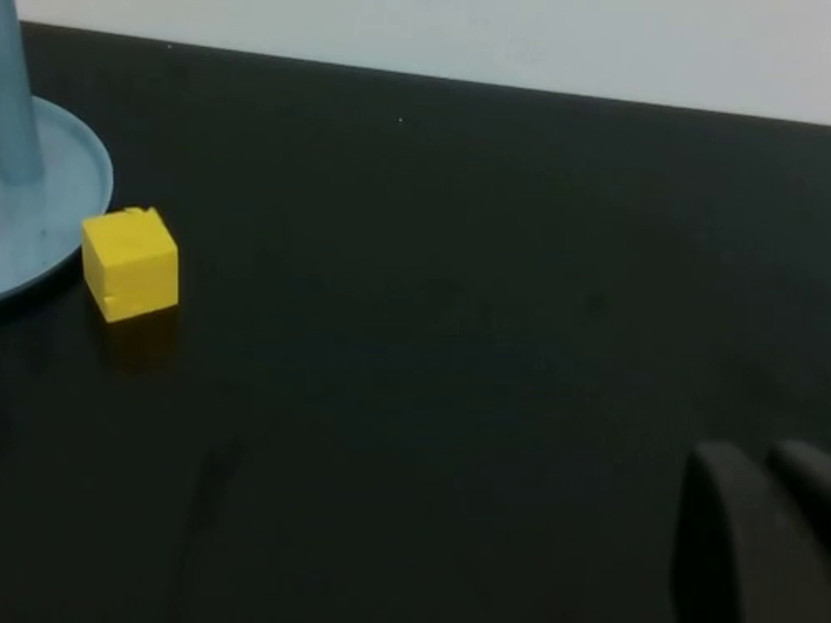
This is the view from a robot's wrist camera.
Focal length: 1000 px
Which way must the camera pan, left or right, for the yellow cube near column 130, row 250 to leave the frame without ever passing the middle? Right.
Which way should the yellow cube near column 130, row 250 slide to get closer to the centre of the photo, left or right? Right.
